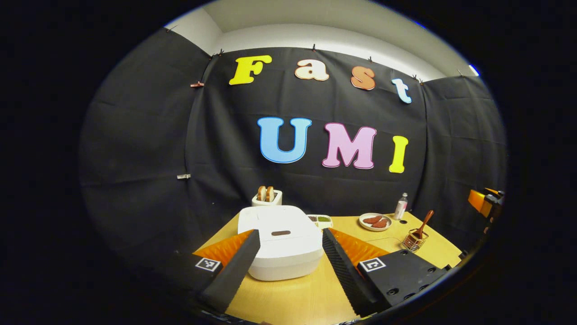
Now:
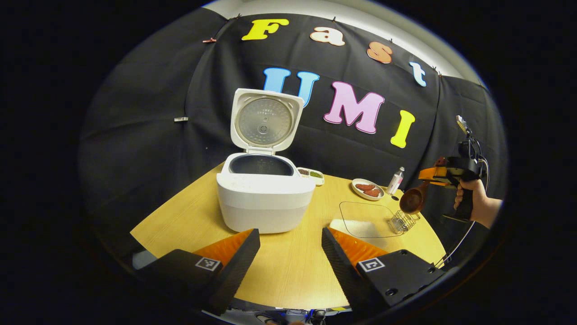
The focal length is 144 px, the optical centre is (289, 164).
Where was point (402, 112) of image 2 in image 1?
[395, 138]
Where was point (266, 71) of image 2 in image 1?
[259, 122]
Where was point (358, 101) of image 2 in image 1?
[352, 139]
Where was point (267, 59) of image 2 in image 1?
[258, 108]
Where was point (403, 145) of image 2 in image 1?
[401, 170]
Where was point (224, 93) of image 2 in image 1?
[222, 147]
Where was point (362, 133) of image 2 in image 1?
[360, 170]
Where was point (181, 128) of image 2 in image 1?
[186, 186]
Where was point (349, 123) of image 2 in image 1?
[347, 164]
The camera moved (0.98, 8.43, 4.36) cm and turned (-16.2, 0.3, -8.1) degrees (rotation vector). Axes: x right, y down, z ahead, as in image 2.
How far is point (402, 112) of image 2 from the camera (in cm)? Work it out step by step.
In image 1: (395, 138)
Lens distortion: too large to triangulate
Estimated depth ~ 70.5 cm
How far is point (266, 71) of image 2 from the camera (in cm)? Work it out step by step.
In image 1: (259, 122)
Lens distortion: too large to triangulate
Estimated depth ~ 66.1 cm
